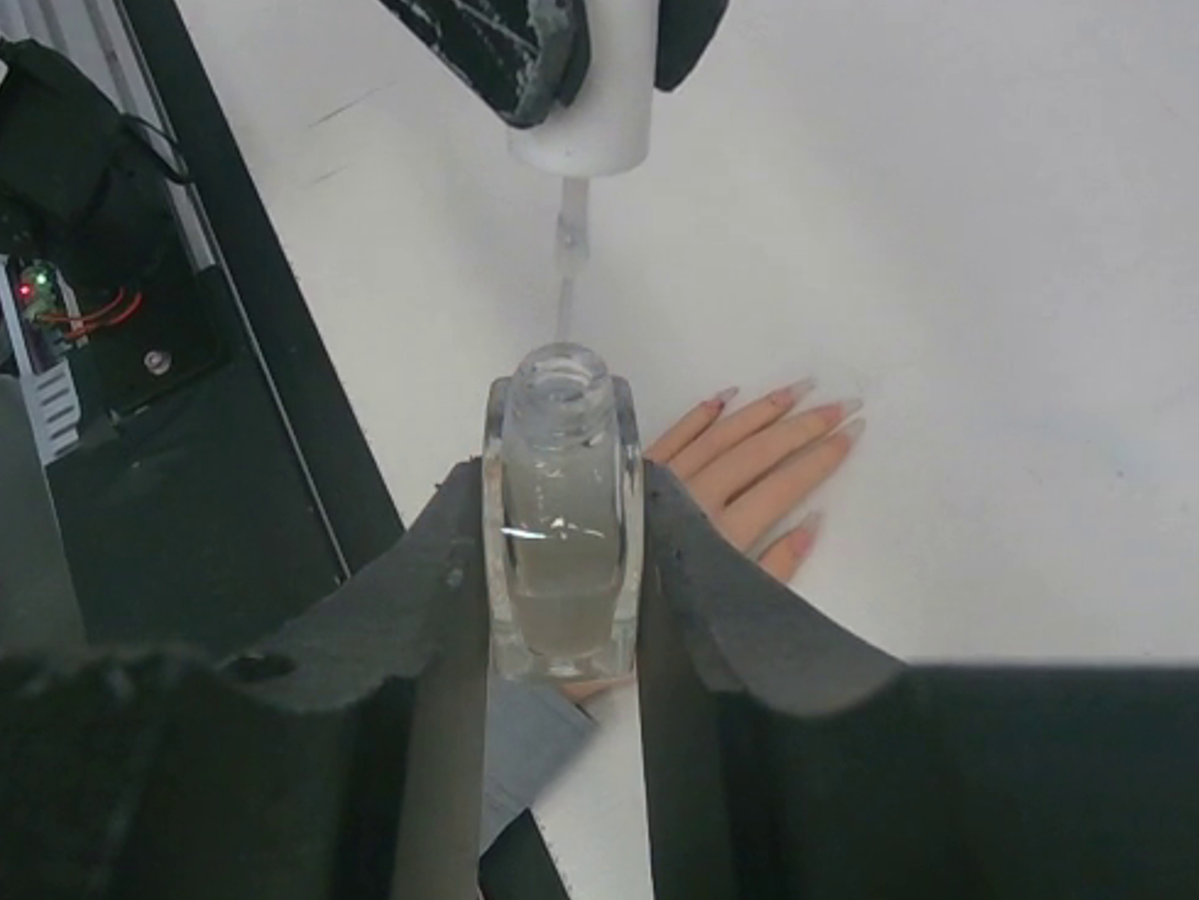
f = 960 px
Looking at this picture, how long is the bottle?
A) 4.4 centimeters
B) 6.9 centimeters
A) 4.4 centimeters
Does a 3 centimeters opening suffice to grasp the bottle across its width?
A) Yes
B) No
A) Yes
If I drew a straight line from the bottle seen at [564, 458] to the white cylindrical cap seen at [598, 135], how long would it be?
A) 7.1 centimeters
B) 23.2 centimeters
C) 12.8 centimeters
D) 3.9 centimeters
D) 3.9 centimeters
